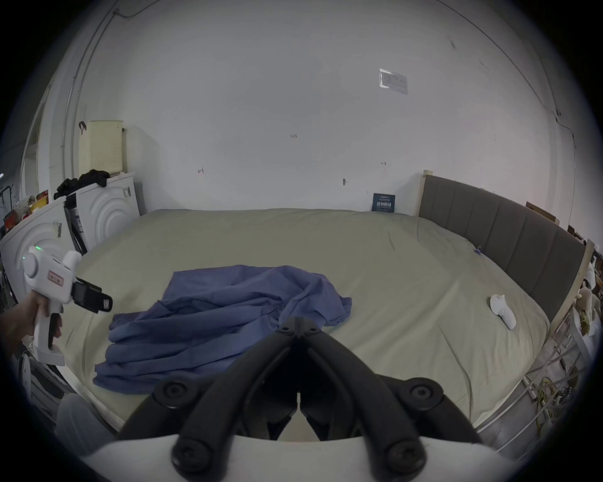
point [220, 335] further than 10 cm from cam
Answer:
yep
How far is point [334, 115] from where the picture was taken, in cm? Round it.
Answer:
92
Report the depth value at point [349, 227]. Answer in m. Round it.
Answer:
0.81
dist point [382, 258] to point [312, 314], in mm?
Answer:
359
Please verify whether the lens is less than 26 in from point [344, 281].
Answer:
yep
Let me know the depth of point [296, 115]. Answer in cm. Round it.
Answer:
92
